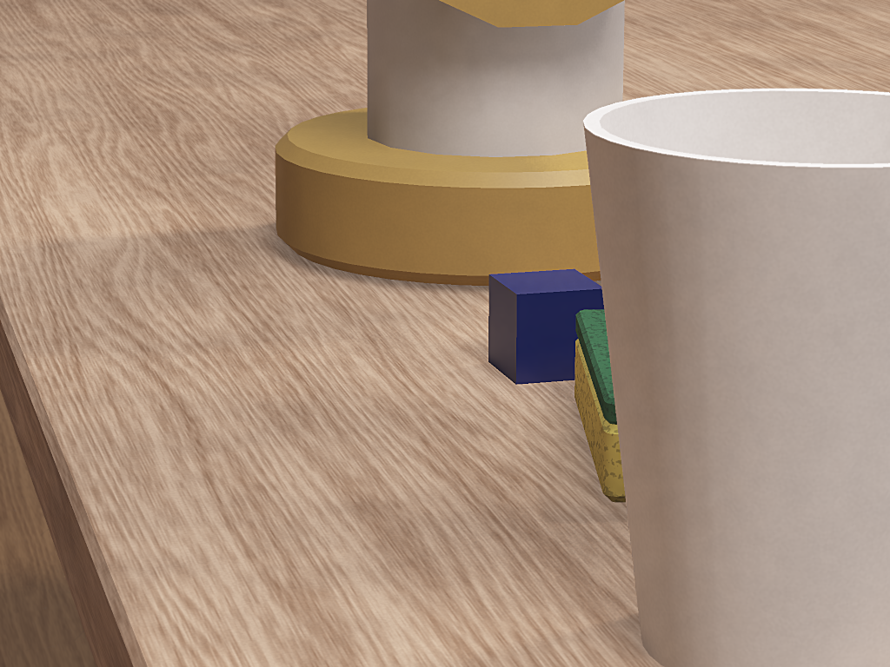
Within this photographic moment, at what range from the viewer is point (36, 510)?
2.66 m

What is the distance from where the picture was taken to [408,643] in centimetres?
52.5

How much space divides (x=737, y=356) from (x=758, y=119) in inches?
3.17

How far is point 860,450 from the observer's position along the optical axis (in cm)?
48.0

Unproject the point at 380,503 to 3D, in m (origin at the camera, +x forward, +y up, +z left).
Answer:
(0.612, -0.039, 0.015)

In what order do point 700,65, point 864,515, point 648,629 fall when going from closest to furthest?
point 864,515
point 648,629
point 700,65

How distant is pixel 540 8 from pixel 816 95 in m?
0.27

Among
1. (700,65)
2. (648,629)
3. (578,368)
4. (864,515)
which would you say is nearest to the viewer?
(864,515)

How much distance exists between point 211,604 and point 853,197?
0.17 metres

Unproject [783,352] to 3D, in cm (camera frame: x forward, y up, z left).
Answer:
(47.4, -0.3, -6.0)

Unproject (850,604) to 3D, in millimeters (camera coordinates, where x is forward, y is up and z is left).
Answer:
(491, -50, -74)

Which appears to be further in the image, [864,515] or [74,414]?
[74,414]

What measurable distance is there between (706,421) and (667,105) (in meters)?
0.08

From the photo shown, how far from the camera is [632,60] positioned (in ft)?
4.22

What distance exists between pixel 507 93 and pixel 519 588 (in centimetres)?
29.8

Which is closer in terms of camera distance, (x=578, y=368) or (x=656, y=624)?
(x=656, y=624)

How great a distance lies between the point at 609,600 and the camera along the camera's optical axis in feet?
1.80

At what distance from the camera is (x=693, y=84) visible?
3.982 ft

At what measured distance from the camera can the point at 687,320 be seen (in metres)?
0.48

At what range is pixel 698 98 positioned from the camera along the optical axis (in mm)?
537

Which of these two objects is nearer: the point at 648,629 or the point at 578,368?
the point at 648,629

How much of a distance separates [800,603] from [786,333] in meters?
0.05

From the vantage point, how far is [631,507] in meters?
0.51
